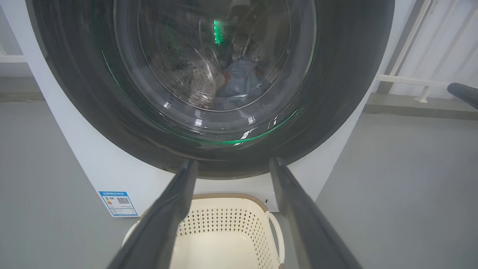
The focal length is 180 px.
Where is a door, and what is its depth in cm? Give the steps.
Location: (336, 93)
Opposite edges: (62, 89), (367, 89)
Span in pixels = 367 − 62 = 305 px
True span ≈ 43.4 cm
Depth = focal length × true span / span in pixels = 180 × 43.4 / 305 = 25.6 cm
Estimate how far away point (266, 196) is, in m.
0.477
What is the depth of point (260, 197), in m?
0.478
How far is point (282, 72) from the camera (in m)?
0.316
